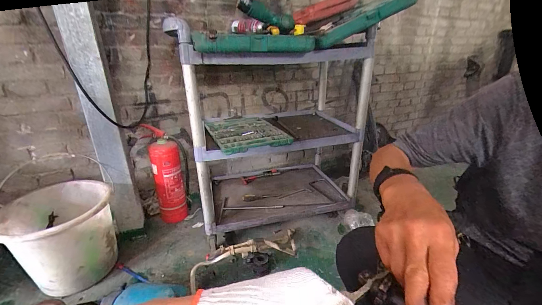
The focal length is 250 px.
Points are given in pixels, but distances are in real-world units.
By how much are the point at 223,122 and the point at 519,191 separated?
3.148 feet

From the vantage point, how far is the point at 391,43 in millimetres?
1836

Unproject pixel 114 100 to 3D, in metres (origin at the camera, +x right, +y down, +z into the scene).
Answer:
(-0.607, -0.202, 0.954)

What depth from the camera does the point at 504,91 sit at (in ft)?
1.313

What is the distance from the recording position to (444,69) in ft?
7.096

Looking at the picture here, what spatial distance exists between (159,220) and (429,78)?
2.330 meters

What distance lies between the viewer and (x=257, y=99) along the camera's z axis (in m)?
1.337

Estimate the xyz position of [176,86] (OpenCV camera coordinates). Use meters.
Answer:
(-0.423, -0.295, 1.107)

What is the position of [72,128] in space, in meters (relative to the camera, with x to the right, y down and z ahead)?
(-0.812, -0.097, 1.011)

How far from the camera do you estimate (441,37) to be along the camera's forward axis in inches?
80.41

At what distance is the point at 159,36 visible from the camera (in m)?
0.972

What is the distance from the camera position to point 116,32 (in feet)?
3.094

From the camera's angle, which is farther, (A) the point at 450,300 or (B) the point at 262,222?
(B) the point at 262,222

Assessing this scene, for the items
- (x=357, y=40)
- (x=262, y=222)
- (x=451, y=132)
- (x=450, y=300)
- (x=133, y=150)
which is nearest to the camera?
(x=450, y=300)

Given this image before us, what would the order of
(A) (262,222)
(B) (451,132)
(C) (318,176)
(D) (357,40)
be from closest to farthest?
(B) (451,132) < (D) (357,40) < (A) (262,222) < (C) (318,176)

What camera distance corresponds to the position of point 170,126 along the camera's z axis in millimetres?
1165

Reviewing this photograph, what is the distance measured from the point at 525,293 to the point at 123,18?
4.523 ft

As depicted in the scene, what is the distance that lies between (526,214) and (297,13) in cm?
90.5

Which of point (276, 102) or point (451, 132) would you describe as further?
point (276, 102)

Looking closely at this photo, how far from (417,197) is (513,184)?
0.276m

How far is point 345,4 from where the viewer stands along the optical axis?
37.70 inches

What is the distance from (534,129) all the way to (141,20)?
1159mm
